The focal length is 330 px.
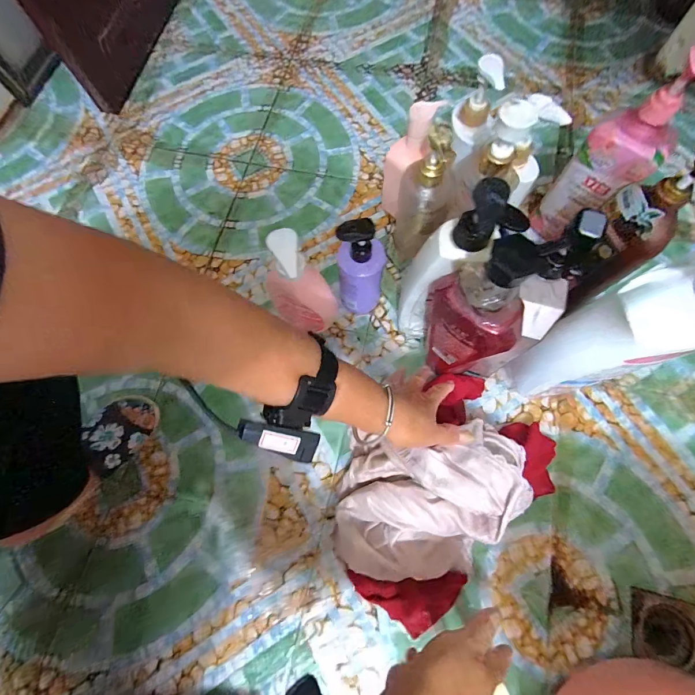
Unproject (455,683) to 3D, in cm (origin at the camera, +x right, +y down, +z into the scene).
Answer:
(8.6, 26.6, 26.4)

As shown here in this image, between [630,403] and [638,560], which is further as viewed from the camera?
[630,403]

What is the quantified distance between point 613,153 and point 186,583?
0.760 metres

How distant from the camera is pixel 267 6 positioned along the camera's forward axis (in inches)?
37.04

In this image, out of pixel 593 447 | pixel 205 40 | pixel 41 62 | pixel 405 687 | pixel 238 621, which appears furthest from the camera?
pixel 205 40

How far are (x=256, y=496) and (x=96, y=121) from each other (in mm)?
878

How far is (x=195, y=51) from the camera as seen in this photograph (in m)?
0.820

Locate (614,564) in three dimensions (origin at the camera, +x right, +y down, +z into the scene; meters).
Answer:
(0.339, 0.275, 0.424)

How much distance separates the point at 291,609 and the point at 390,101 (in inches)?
35.63

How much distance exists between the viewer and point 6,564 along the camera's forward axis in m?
0.433

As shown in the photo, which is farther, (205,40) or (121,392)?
(205,40)

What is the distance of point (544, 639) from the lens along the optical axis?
40.7 cm

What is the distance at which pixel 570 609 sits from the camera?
1.364 feet

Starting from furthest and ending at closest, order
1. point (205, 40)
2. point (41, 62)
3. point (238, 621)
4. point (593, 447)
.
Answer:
point (205, 40)
point (41, 62)
point (593, 447)
point (238, 621)

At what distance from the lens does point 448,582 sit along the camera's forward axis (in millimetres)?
411

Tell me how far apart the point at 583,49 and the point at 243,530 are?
1130 millimetres

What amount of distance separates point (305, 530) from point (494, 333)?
1.163 feet

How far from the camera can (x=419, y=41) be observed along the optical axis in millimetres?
767

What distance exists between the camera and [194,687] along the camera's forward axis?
39.8 centimetres

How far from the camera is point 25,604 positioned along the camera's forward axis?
0.430m

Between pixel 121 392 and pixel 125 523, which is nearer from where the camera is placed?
pixel 125 523

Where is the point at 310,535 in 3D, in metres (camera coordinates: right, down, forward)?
(-0.049, 0.253, 0.449)

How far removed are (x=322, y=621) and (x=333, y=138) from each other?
80.5cm
